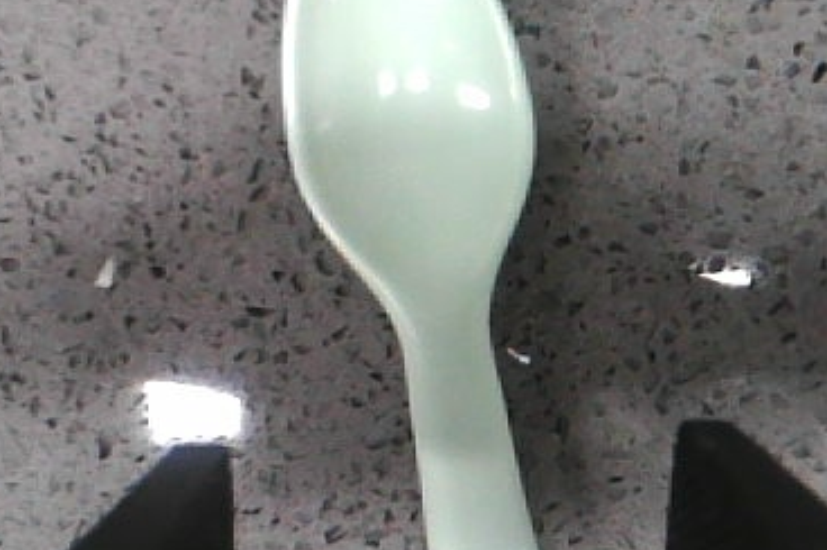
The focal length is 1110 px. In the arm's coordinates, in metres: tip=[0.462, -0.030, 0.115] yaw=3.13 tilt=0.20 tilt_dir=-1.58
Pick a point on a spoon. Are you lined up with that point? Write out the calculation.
Spoon: pixel (414, 160)
Going straight down, the gripper lands at: (443, 385)
Gap right in the image ~ -0.004 m
Gap up in the image ~ 0.033 m
Image right, in the arm's axes = (cos(yaw), sin(yaw)) = (cos(3.13), sin(3.13)) = (-1.000, 0.012)
Image up, in the arm's axes = (-sin(yaw), cos(yaw)) = (-0.012, -1.000)
Move = gap right * image right + gap up * image up = -0.004 * (-1.000, 0.012) + 0.033 * (-0.012, -1.000) = (0.004, -0.033) m
Goal = tip + move = (0.462, -0.030) + (0.004, -0.033) = (0.466, -0.063) m
Length of the move = sqrt(0.004**2 + (-0.033)**2) = 0.033 m
Lined up (within 0.02 m)? 0.033 >= 0.02, so no
